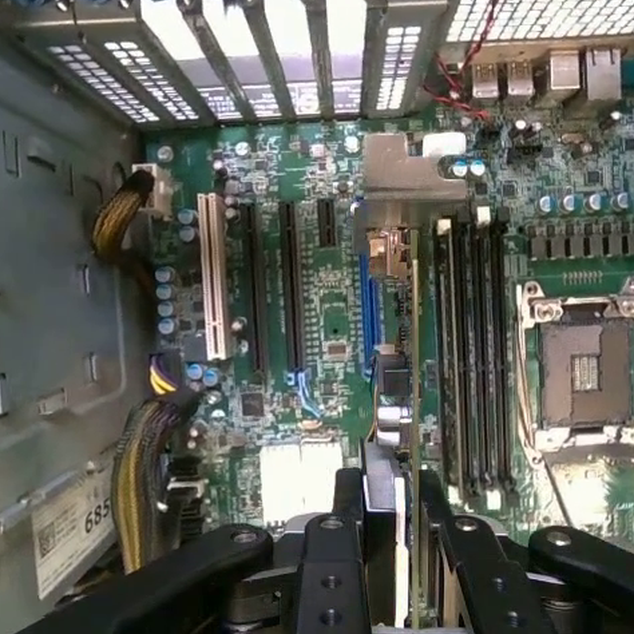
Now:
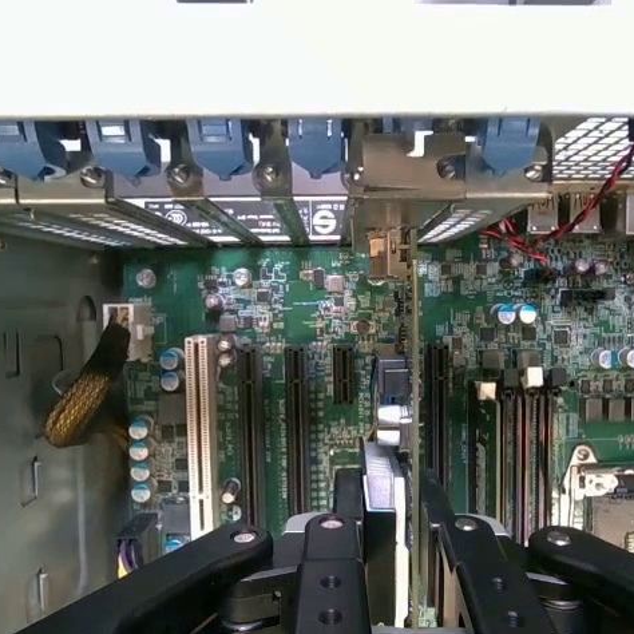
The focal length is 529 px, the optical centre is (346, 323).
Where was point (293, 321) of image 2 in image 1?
[286, 184]
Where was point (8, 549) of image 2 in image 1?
[69, 320]
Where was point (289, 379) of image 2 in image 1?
[283, 229]
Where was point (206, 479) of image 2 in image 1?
[218, 310]
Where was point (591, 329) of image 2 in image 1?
[534, 183]
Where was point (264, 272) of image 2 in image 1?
[260, 145]
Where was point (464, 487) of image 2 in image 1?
[433, 319]
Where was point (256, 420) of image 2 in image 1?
[257, 265]
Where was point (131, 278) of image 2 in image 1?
[153, 154]
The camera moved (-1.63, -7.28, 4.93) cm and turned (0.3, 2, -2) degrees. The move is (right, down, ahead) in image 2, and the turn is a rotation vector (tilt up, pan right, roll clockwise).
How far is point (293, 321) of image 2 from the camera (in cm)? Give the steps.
Same point in image 1: (286, 184)
Lens distortion: small
With the camera's turn undone = (286, 184) rotated by (-0.3, -2, 2) degrees = (272, 184)
Disparity in y = 184 - 321 = -137 px
Pixels from centre = 184 - 323 = -139 px
Depth = (focal length * move down - pixels from centre * move ahead) / disparity = (529 * (-7.28) - (-139) * 4.93) / (-137) = (-3851.12 - (-685.27)) / (-137) = -3165.85 / (-137) = 23.1 cm
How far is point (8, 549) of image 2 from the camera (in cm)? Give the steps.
Same point in image 1: (69, 320)
Lens distortion: small
With the camera's turn undone = (69, 320) rotated by (-0.3, -2, 2) degrees = (45, 313)
Disparity in y = 313 - 549 = -236 px
Pixels from centre = 313 - 323 = -10 px
Depth = (focal length * move down - pixels from centre * move ahead) / disparity = (529 * (-7.28) - (-10) * 4.93) / (-236) = (-3851.12 - (-49.3)) / (-236) = -3801.82 / (-236) = 16.1 cm
